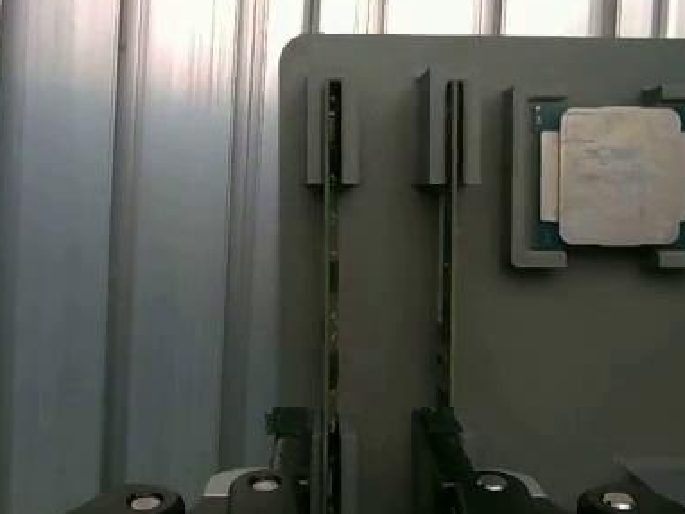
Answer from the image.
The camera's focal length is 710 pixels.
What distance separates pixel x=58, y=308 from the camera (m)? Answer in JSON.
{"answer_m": 0.235}
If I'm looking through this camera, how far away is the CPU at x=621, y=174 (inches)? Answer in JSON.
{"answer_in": 8.7}
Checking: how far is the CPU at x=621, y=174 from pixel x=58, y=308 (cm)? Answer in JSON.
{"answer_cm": 18.8}
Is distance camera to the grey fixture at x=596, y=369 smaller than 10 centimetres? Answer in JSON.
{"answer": false}
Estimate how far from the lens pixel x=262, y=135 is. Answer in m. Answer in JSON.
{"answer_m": 0.234}
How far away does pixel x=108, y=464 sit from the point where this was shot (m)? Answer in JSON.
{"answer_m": 0.240}
